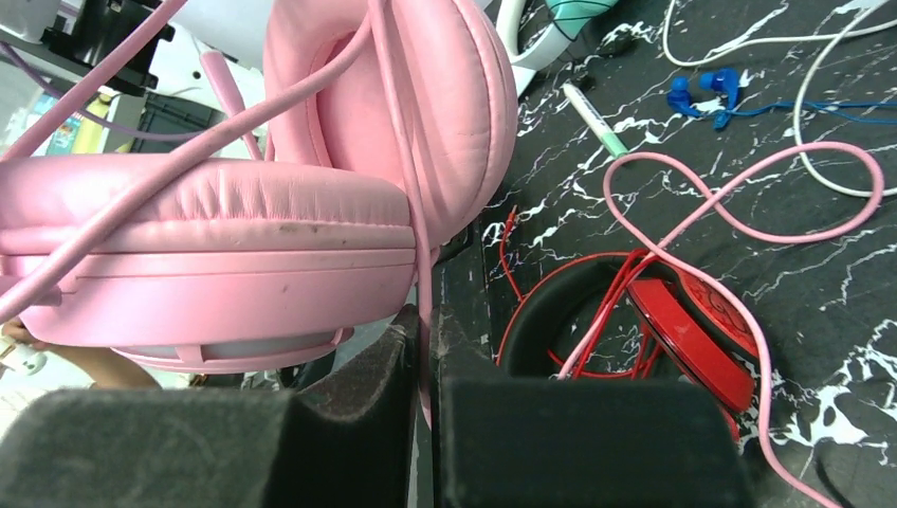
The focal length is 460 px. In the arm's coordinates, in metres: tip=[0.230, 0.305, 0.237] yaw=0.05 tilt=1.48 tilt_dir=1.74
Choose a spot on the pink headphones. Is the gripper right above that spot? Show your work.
Pink headphones: pixel (197, 261)
Where the gripper would land: (425, 312)
Offset right in the picture ≈ 0.014 m, ignoring height (the point only appears left of the landing spot because of the viewpoint)
Offset up in the picture ≈ -0.013 m, ignoring height (the point only appears above the landing spot because of the viewpoint)
Picture right, in the arm's axes = (cos(yaw), sin(yaw)) = (cos(0.05), sin(0.05)) = (0.999, 0.050)
Picture up, in the arm's axes = (-sin(yaw), cos(yaw)) = (-0.050, 0.999)
Move = offset right · picture right + offset up · picture up = 0.014 · (0.999, 0.050) + (-0.013) · (-0.050, 0.999) = (0.015, -0.012) m
New position = tip + move = (0.230, 0.305) + (0.015, -0.012) = (0.245, 0.293) m
Length of the move = √(0.015² + (-0.012)²) = 0.019 m
Lined up (within 0.02 m)? 0.019 < 0.02, so yes
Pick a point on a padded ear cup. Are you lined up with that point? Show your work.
Padded ear cup: pixel (459, 108)
Where the gripper would land: (425, 312)
Offset right in the picture ≈ 0.043 m
Offset up in the picture ≈ 0.043 m
Picture right, in the arm's axes = (cos(yaw), sin(yaw)) = (cos(0.05), sin(0.05)) = (0.999, 0.050)
Picture up, in the arm's axes = (-sin(yaw), cos(yaw)) = (-0.050, 0.999)
Move = offset right · picture right + offset up · picture up = 0.043 · (0.999, 0.050) + 0.043 · (-0.050, 0.999) = (0.041, 0.045) m
New position = tip + move = (0.230, 0.305) + (0.041, 0.045) = (0.271, 0.350) m
Length of the move = √(0.041² + 0.045²) = 0.061 m
Lined up (within 0.02 m)? 0.061 ≥ 0.02, so no
